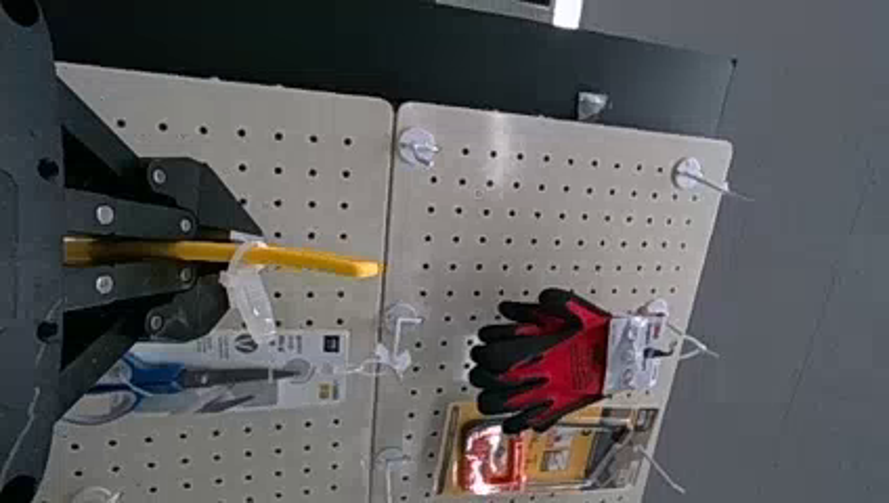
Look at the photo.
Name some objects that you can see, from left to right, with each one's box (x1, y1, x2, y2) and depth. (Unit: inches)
- white pegboard: [38, 65, 392, 503]; 15.8 in
- blue handled scissors: [65, 354, 312, 425]; 12.5 in
- white pegboard: [375, 105, 732, 501]; 18.3 in
- white plastic hook: [377, 446, 411, 503]; 20.0 in
- red and black gloves: [470, 289, 610, 434]; 15.7 in
- white plastic hook: [637, 298, 669, 316]; 22.0 in
- white plastic hook: [673, 157, 753, 201]; 20.0 in

